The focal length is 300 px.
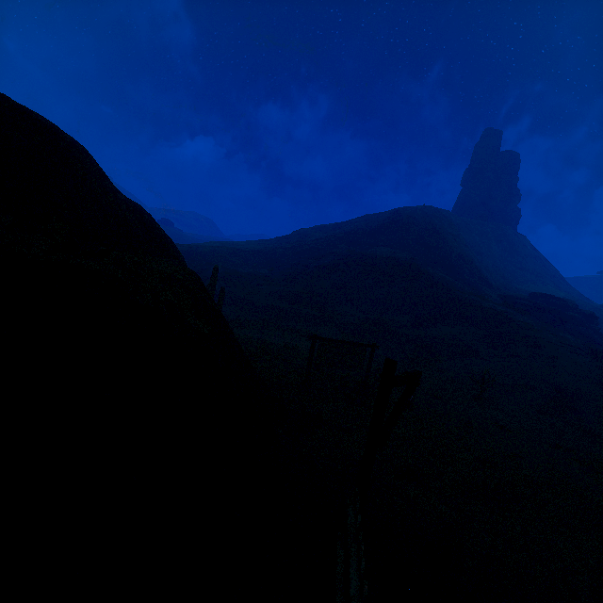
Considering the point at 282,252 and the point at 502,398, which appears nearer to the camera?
the point at 502,398

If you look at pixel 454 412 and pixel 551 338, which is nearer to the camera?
pixel 454 412

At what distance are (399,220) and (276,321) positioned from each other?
3421 centimetres

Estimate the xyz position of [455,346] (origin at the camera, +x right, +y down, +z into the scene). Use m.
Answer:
(13.24, 3.85, 25.92)

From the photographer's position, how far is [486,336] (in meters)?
27.7

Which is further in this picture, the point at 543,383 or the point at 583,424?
the point at 543,383

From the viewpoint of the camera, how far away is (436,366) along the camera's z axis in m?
23.2

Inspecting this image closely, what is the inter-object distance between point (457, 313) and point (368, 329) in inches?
402

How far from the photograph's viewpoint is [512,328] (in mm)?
28375

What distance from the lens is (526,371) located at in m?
22.1

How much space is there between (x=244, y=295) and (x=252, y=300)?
74.8 inches

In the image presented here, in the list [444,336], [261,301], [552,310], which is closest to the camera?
[444,336]

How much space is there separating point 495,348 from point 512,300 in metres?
16.8

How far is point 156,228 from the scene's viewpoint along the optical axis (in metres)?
12.5

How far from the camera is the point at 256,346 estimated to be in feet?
58.3

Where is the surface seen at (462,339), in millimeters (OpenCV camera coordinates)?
(14261, 3388, 26766)

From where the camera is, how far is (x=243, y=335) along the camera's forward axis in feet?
65.6

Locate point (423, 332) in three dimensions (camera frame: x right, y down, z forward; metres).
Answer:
(11.32, 2.84, 27.98)

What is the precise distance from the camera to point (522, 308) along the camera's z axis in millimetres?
33781

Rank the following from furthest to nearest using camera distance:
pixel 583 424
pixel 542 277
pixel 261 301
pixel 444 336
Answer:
pixel 542 277, pixel 261 301, pixel 444 336, pixel 583 424

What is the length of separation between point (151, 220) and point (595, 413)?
25296 millimetres

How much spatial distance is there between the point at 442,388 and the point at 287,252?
3627 centimetres

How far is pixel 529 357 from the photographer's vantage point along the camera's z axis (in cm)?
2402
